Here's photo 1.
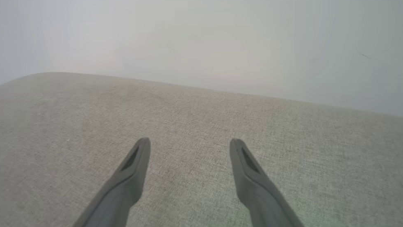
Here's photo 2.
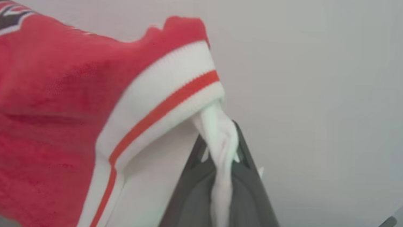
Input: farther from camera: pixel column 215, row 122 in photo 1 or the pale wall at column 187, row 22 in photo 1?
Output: It's the pale wall at column 187, row 22 in photo 1.
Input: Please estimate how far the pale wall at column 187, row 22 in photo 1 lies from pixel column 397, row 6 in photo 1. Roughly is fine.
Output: Roughly 13 inches.
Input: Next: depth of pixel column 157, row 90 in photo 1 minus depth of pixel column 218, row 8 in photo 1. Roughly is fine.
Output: Roughly -4 inches.
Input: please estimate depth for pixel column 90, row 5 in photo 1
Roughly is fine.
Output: Around 17 inches.
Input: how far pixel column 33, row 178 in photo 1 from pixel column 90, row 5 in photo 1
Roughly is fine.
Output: Just about 17 inches.
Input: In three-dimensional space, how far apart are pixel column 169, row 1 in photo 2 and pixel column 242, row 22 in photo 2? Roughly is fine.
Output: My estimate is 3 inches.
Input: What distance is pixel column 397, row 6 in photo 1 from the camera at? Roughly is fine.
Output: About 12 inches from the camera.
